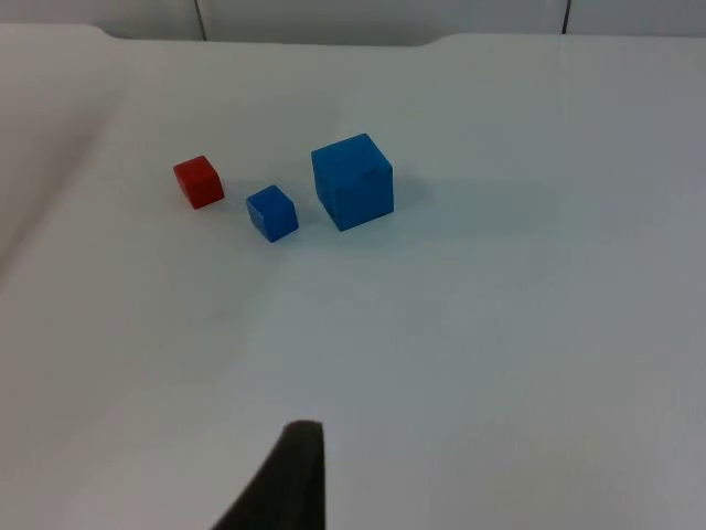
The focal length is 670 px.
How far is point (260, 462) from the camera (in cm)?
42.0
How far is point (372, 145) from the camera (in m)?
0.538
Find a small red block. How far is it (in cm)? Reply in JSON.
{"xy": [200, 182], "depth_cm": 55.9}
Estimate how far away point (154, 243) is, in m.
0.552
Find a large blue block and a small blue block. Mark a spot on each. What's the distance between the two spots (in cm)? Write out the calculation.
Large blue block: at (351, 182), depth ≈ 51.3 cm
Small blue block: at (273, 213), depth ≈ 52.7 cm
Difference across the image ≈ 6.5 cm
Depth difference = 52.7 − 51.3 = 1.4 cm
Total distance = √(difference across the image² + depth difference²) = √(6.5² + 1.4²) = 6.6 cm
